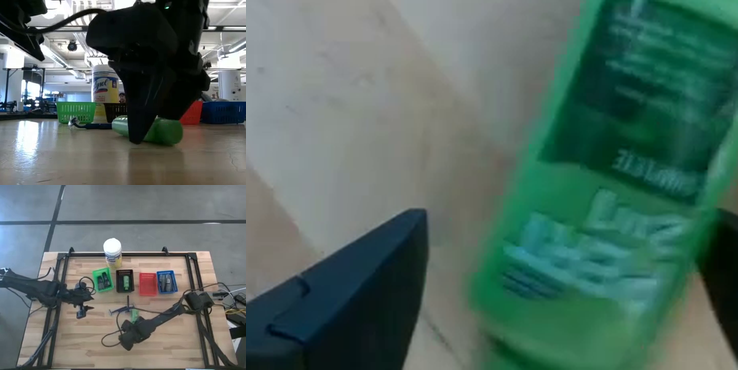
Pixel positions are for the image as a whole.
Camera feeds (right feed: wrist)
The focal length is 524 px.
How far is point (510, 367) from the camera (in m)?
0.09
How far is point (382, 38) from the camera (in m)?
0.11
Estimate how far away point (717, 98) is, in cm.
7.9
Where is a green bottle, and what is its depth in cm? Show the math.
Pixel: (649, 135)
Opposite edges: (530, 140), (716, 214)
Apparent size = √((716 - 530)² + (214 - 140)²) = 200 px
Real size ≈ 3.2 cm
Depth = focal length × real size / apparent size = 524 × 3.2 / 200 = 8.4 cm
